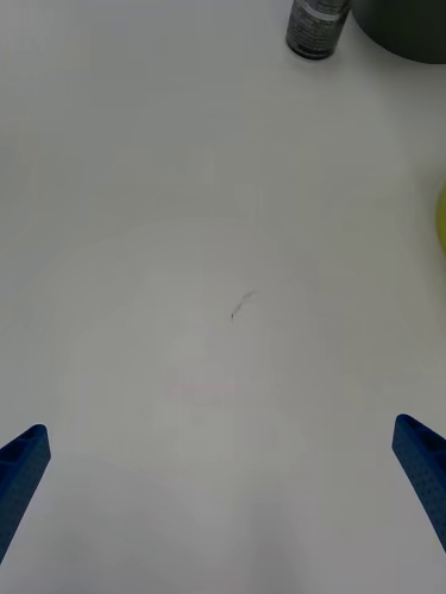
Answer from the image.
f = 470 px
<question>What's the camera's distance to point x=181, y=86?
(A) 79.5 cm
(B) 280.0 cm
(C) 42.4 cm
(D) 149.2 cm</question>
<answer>(C)</answer>
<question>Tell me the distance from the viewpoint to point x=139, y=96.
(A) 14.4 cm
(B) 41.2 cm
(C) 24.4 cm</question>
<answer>(B)</answer>
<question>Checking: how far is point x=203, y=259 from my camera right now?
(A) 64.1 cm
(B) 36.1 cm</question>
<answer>(B)</answer>
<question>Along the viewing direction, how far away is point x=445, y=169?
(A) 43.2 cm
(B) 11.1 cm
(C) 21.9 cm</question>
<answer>(A)</answer>
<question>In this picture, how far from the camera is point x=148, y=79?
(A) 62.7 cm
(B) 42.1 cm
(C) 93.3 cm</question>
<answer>(B)</answer>
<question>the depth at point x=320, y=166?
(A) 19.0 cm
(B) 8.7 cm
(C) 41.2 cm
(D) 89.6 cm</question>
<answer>(C)</answer>
